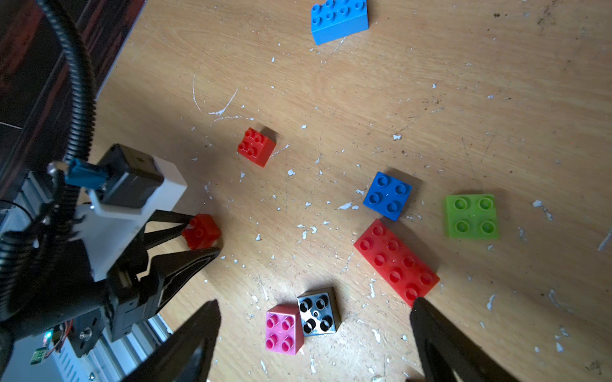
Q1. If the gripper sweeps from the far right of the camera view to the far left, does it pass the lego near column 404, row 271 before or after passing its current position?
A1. Before.

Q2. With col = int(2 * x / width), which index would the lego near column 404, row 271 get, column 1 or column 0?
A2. Column 1.

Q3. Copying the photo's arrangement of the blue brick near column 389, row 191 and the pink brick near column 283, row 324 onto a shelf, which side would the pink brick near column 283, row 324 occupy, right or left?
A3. Left.

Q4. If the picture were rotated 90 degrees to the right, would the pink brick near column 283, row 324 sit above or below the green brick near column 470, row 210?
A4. Above.

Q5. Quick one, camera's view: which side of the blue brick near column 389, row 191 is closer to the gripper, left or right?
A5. Left.

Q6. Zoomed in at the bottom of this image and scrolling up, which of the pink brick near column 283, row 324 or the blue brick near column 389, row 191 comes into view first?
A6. The pink brick.

